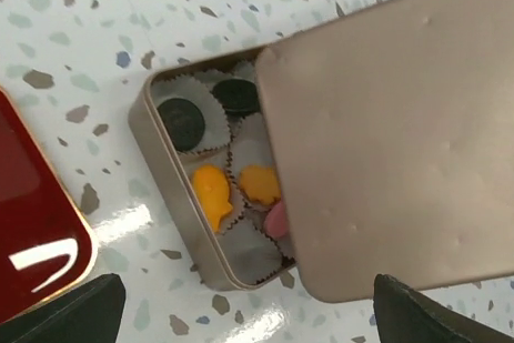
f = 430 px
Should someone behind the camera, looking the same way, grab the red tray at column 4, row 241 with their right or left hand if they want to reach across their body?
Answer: right
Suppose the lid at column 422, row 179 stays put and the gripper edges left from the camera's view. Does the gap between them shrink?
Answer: no
